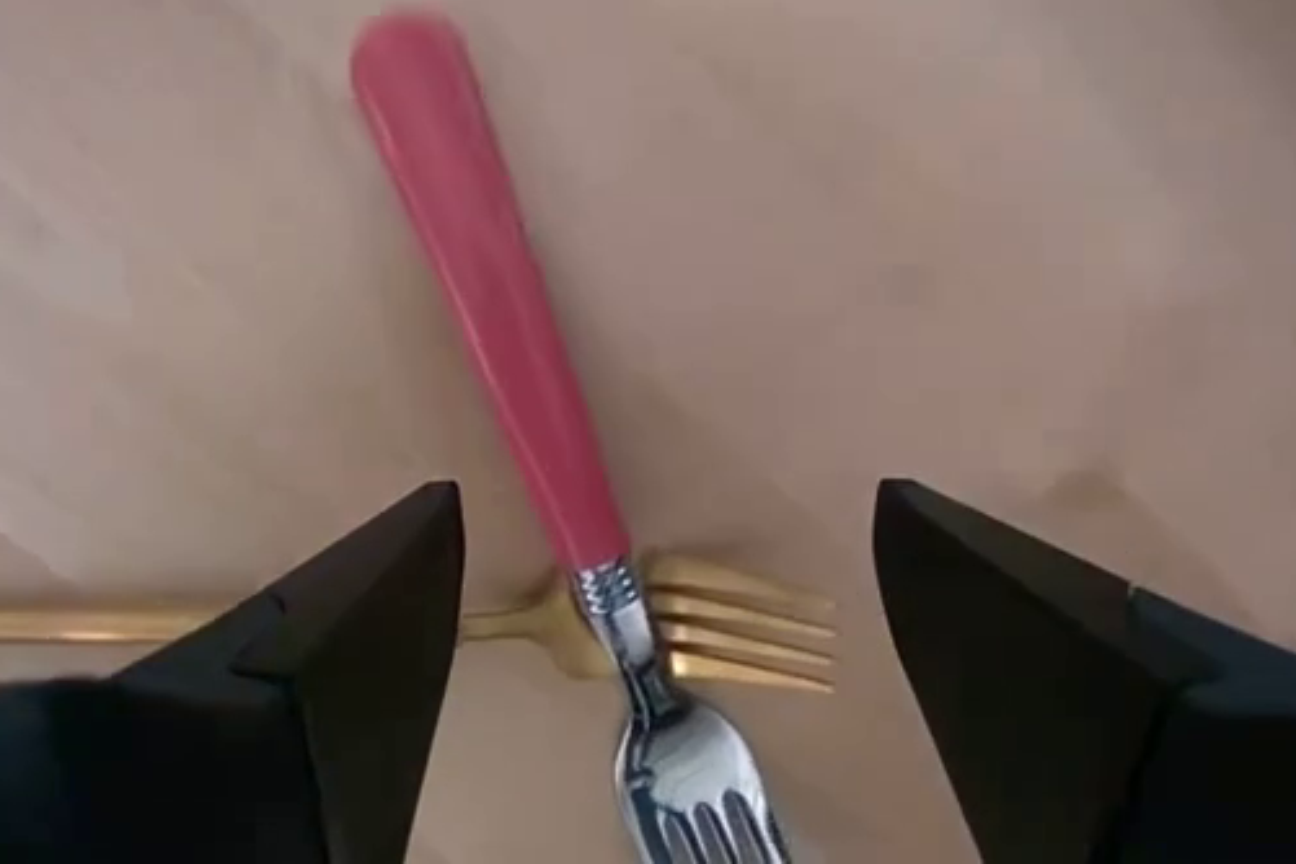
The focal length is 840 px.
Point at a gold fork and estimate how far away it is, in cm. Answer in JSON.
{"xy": [746, 627], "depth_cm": 15.7}
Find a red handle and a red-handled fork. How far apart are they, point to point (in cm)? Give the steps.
Red handle: pixel (412, 65), depth: about 13.5 cm
Red-handled fork: pixel (686, 777), depth: about 15.6 cm
Difference in the image plane: about 13.3 cm
Depth difference = 15.6 - 13.5 = 2.1 cm
Total distance = sqrt(difference in the image plane^2 + depth difference^2) = sqrt(13.3^2 + 2.1^2) = 13.5 cm
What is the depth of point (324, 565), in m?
0.081
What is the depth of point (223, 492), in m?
0.143
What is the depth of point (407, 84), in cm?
13.5
